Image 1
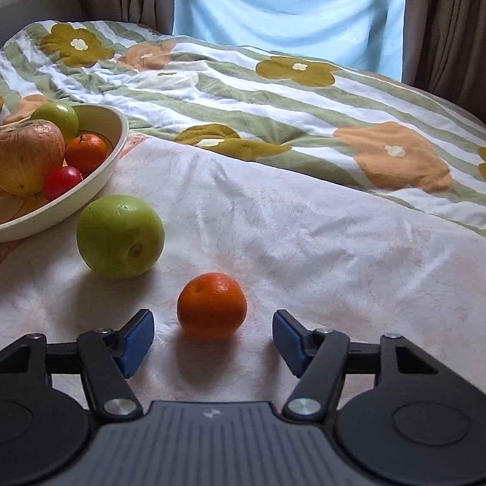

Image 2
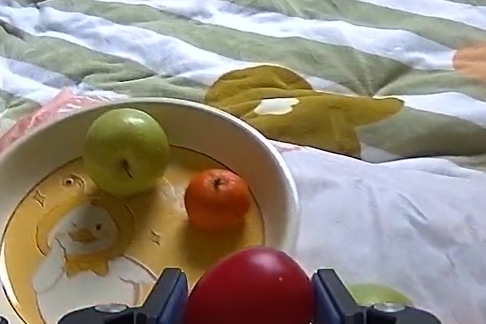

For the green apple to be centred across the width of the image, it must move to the right.
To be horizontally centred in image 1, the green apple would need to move right.
